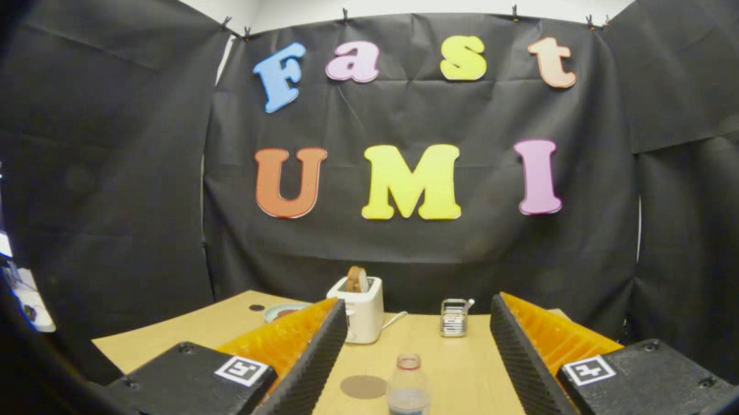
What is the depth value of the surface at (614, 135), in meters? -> around 0.860 m
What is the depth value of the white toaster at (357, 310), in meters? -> around 0.700 m
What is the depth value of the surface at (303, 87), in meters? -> around 1.252 m
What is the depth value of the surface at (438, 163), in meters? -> around 1.044 m
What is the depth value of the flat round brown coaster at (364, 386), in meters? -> around 0.510 m
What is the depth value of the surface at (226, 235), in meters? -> around 1.227 m
